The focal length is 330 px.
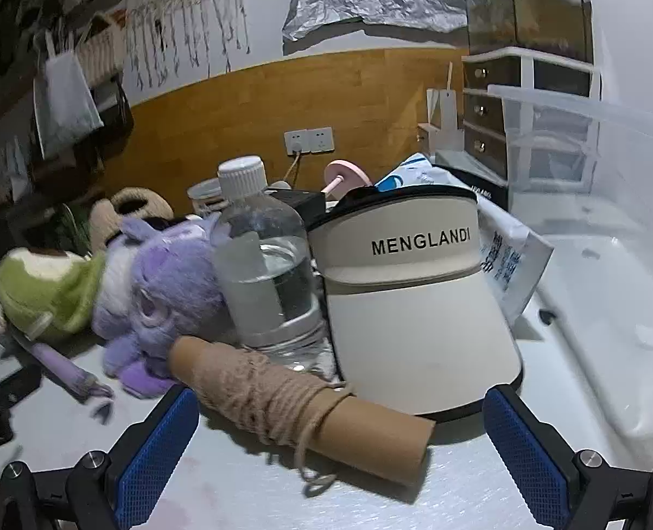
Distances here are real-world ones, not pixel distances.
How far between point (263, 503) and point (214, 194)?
1.525 feet

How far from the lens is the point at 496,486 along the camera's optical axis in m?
0.156

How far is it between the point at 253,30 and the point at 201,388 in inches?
46.75

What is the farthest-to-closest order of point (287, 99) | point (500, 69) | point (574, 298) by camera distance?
point (287, 99)
point (500, 69)
point (574, 298)

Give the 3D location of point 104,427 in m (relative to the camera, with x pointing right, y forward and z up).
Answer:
(-0.209, 0.233, -0.143)

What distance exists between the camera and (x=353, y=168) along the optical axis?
492mm

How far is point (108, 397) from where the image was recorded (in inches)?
10.44

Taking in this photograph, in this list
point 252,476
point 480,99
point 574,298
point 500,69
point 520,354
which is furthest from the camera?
point 480,99

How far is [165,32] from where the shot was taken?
0.949 metres

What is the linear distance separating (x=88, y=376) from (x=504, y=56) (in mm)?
819

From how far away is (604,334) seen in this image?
238mm

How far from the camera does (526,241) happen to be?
25.5cm

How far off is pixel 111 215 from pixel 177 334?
28.7cm

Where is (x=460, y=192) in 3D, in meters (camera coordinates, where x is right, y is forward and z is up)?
(0.101, 0.236, 0.057)

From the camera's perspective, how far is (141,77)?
1.040m

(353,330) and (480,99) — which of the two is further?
(480,99)

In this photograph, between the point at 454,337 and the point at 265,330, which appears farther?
the point at 265,330

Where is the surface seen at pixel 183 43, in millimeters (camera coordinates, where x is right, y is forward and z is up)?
(-545, 975, 844)

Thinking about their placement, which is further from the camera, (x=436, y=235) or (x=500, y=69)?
(x=500, y=69)

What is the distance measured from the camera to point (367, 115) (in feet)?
3.507

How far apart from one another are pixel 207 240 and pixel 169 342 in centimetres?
9.2

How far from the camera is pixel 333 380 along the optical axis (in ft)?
0.854

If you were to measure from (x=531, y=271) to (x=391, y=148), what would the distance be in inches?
37.75
